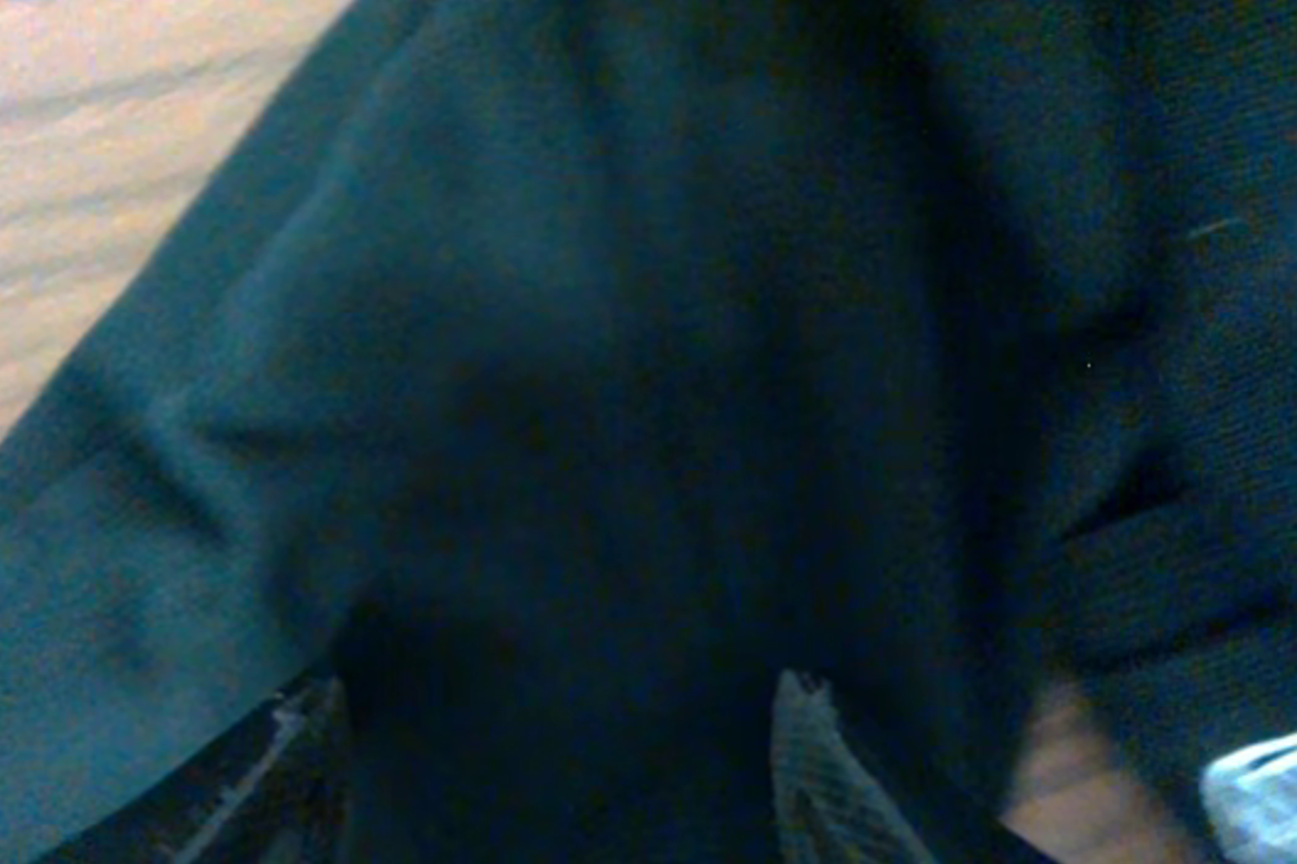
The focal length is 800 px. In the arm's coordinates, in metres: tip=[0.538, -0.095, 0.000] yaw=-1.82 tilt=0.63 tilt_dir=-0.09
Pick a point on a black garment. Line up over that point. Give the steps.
Black garment: at (685, 353)
Where the gripper would land: (566, 720)
Error right in the image ≈ 0.016 m
Error up in the image ≈ 0.048 m
Image right, in the arm's axes = (cos(yaw), sin(yaw)) = (cos(-1.82), sin(-1.82)) = (-0.247, -0.969)
Image up, in the arm's axes = (-sin(yaw), cos(yaw)) = (0.969, -0.247)
Move = error right · image right + error up · image up = 0.016 · (-0.247, -0.969) + 0.048 · (0.969, -0.247) = (0.043, -0.027) m
New position = tip + move = (0.538, -0.095) + (0.043, -0.027) = (0.581, -0.122) m
Distance to move = √(0.043² + (-0.027)²) = 0.051 m
Lined up to begin with (within 0.02 m)? 0.051 ≥ 0.02, so no
